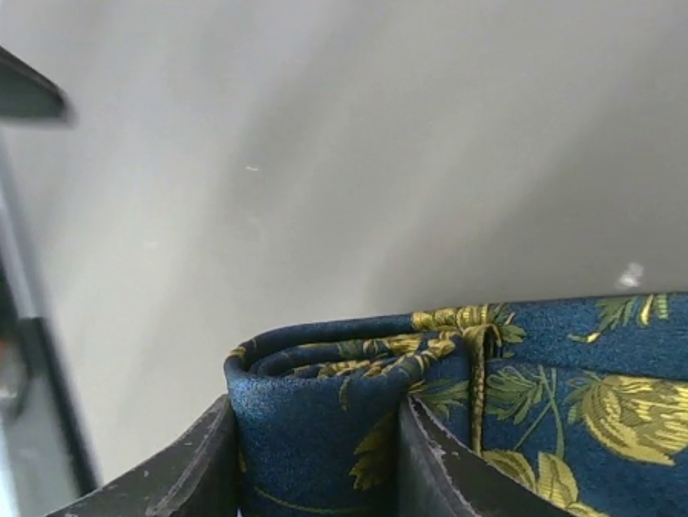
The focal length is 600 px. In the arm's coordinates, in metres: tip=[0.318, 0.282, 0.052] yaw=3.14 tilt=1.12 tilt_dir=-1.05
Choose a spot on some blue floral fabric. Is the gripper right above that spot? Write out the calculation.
Blue floral fabric: pixel (662, 411)
Where the gripper would land: (421, 400)
Error right in the picture ≈ 0.070 m
Error up in the picture ≈ 0.004 m
Picture right, in the arm's axes = (cos(yaw), sin(yaw)) = (cos(3.14), sin(3.14)) = (-1.000, 0.002)
Picture up, in the arm's axes = (-sin(yaw), cos(yaw)) = (-0.002, -1.000)
Move = error right · picture right + error up · picture up = 0.070 · (-1.000, 0.002) + 0.004 · (-0.002, -1.000) = (-0.070, -0.004) m
Target = tip + move = (0.318, 0.282) + (-0.070, -0.004) = (0.248, 0.278) m
Length of the move = √((-0.070)² + (-0.004)²) = 0.070 m
Lined up (within 0.02 m)? 0.070 ≥ 0.02, so no
